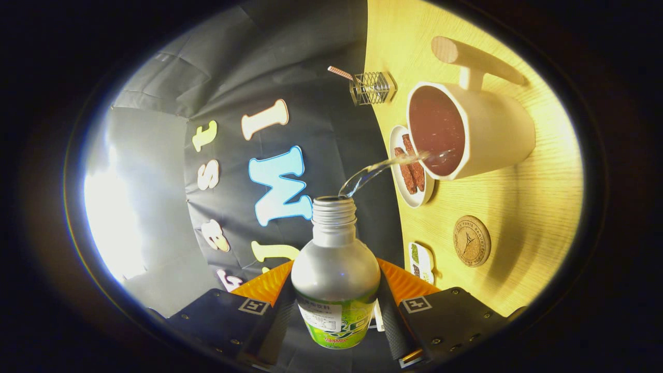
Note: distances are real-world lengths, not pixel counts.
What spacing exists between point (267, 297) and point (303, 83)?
35.37 inches

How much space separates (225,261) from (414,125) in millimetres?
1158

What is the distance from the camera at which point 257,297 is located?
0.073 m

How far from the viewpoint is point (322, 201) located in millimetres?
104

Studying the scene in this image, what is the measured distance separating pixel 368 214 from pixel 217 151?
880mm

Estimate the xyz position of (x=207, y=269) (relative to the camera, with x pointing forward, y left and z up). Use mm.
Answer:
(860, 951, -646)

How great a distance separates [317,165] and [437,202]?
490 millimetres

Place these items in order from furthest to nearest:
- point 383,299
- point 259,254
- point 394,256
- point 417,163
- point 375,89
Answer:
point 259,254 → point 394,256 → point 375,89 → point 417,163 → point 383,299

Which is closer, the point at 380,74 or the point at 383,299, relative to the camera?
the point at 383,299

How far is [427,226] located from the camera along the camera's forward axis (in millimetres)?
339

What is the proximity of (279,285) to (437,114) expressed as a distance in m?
0.184

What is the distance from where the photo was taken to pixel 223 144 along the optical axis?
74.8 cm

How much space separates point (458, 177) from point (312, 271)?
0.367 ft

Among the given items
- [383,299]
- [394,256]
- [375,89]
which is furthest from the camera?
[394,256]

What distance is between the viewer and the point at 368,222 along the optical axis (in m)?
0.644

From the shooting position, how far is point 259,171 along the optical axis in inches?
27.78

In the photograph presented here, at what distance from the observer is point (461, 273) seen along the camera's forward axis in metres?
0.191

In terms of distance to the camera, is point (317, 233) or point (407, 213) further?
point (407, 213)

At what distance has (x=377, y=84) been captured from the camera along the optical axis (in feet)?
1.199

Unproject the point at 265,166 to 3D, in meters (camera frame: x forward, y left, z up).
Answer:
(0.699, 0.314, 0.138)

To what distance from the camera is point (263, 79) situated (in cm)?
68.4

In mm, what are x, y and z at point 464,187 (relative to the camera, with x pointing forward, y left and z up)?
(188, -180, 9)

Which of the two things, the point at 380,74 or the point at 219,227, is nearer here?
the point at 380,74
